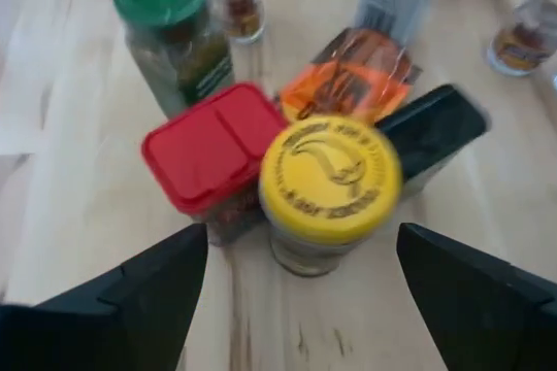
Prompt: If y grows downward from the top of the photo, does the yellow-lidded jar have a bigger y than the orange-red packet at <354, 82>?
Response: Yes.

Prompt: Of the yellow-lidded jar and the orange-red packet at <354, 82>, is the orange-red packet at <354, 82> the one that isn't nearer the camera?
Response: Yes.

